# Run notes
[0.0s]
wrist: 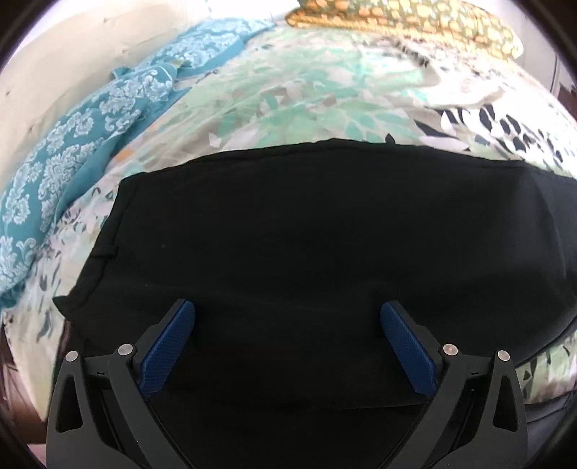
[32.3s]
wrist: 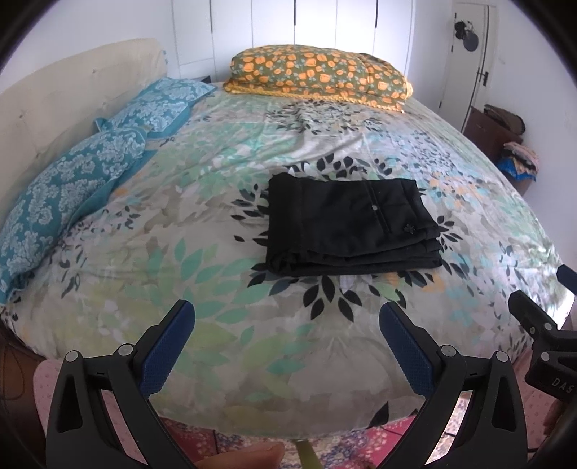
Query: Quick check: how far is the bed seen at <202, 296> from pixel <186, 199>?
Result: Approximately 26.6 cm
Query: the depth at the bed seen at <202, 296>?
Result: Approximately 31.8 cm
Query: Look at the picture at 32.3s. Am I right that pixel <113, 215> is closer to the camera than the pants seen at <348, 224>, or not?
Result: No
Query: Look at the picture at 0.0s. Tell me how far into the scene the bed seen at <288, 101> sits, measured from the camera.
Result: Approximately 25.3 cm
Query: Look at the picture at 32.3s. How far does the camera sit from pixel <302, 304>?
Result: Approximately 30.9 cm
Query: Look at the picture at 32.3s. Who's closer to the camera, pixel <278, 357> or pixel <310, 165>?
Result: Pixel <278, 357>
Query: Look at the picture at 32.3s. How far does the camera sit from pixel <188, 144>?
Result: Approximately 66.5 cm
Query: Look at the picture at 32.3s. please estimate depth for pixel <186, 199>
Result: Approximately 48.3 cm
